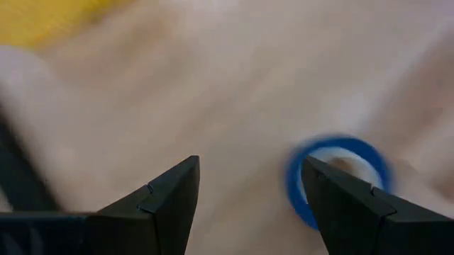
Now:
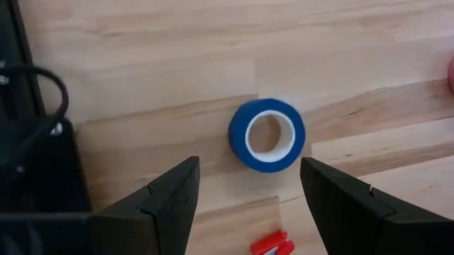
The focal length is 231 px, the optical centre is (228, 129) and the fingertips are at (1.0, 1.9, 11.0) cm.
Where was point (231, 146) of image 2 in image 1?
[292, 203]
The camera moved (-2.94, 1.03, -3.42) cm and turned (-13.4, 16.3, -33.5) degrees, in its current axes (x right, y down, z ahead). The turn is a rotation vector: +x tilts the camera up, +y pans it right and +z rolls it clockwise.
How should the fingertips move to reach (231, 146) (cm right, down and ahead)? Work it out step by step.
Same point in image 1: (292, 203)
Lens distortion: small
Corrected for the turn = (292, 203) rotated by (13.4, -16.3, 33.5) degrees = (194, 152)
Shift in x = 194 - 231 = -37 px
Pixels from centre = 194 - 228 = -34 px
Depth = (focal length * move right - pixels from centre * move ahead) / shift = (231 * (-2.94) - (-34) * (-3.42)) / (-37) = (-679.14 - 116.28) / (-37) = -795.42 / (-37) = 21.5 cm
Right of the camera = (x - centre x) * depth / focal length = (231 - 228) * 21.5 / 231 = 0.3 cm
Down from the camera = (y - centre y) * depth / focal length = (146 - 129) * 21.5 / 231 = 1.6 cm
From the fingertips = (right, down, depth) - fingertips = (0.3, 1.6, 21.5) - (1.0, 1.9, 11.0) = (-0.7, -0.3, 10.5) cm
Between the fingers? no
